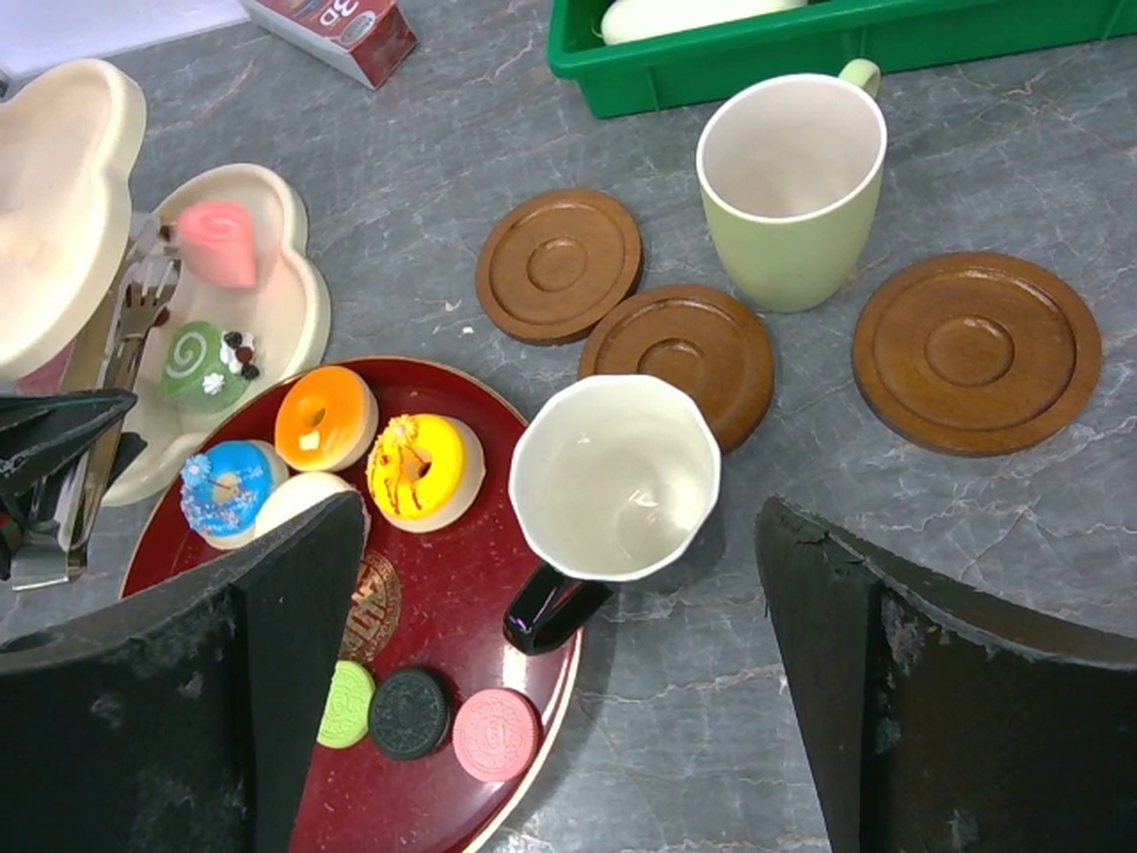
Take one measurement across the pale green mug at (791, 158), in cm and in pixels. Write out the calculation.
Actual span ≈ 11.7 cm
Edge pixels: (791, 75), (791, 311)
Span in pixels = 311 - 75 = 236 px
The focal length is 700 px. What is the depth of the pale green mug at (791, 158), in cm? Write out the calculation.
Distance from the camera = focal length × actual span / span in pixels = 700 × 11.7 / 236 = 34.7 cm
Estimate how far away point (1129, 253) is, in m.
0.35
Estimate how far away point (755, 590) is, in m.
0.35
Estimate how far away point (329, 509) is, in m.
0.14
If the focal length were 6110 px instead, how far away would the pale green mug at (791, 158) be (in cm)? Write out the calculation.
Distance from the camera = focal length × actual span / span in pixels = 6110 × 11.7 / 236 = 302.9 cm
